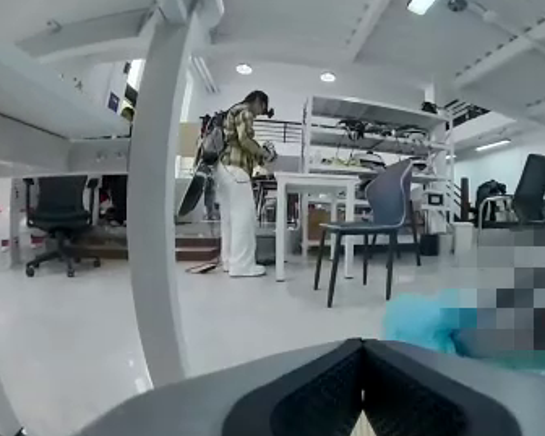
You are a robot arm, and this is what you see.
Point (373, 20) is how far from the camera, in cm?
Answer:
217.9cm.
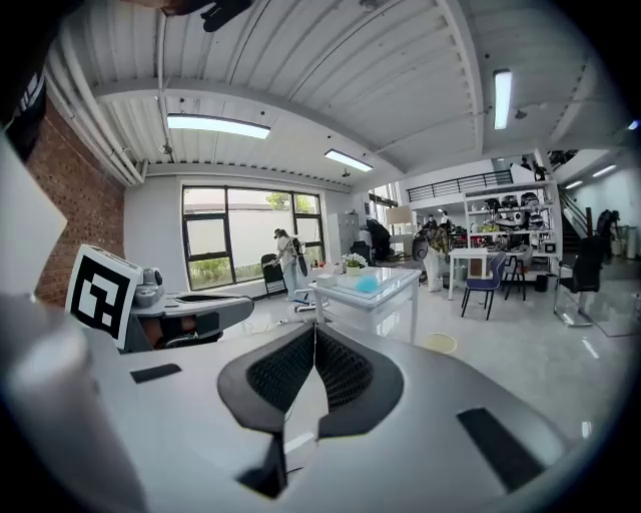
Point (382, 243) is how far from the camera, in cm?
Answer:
464.8cm.
